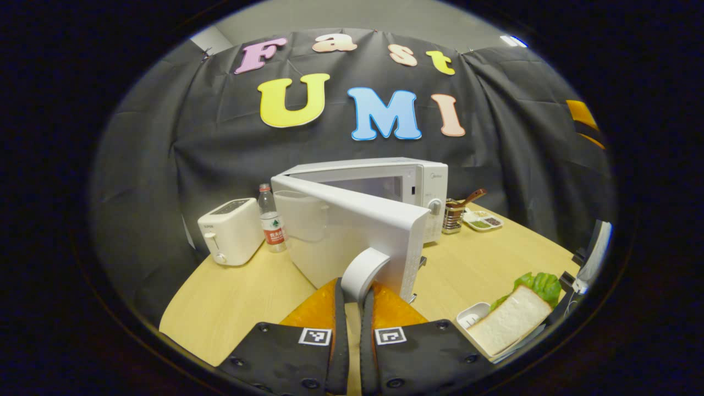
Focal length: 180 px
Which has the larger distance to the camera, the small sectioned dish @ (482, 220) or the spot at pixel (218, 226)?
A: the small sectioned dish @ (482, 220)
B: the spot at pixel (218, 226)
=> A
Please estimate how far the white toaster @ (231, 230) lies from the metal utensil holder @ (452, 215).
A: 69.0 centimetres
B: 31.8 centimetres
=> A
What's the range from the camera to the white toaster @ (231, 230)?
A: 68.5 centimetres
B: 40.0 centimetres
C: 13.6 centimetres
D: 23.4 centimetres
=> B
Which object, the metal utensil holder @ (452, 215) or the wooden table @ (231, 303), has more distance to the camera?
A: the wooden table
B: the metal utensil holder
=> B
